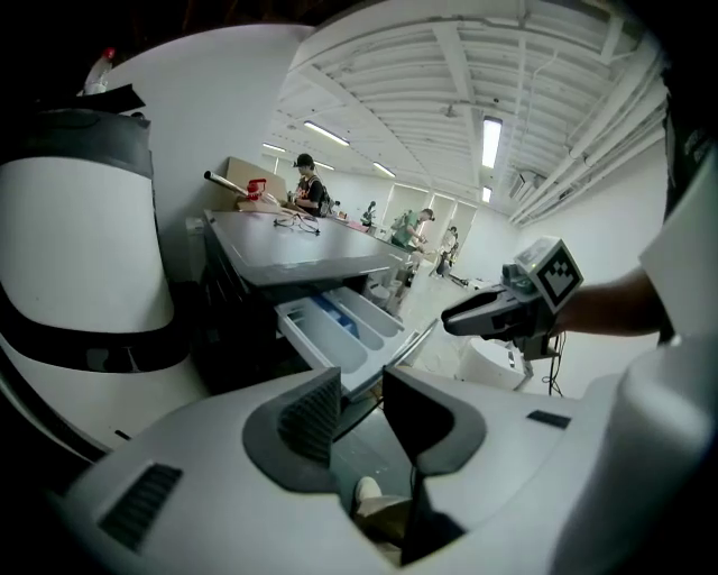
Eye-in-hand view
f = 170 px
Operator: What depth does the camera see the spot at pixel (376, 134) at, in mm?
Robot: 2900 millimeters
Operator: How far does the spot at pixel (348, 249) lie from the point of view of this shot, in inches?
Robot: 16.8 inches
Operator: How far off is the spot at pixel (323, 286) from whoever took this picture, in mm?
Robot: 275 millimeters
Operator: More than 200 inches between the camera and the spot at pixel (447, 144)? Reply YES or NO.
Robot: NO
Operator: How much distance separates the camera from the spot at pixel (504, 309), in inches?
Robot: 6.8 inches
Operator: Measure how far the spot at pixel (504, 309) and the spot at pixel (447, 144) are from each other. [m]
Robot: 3.714 meters
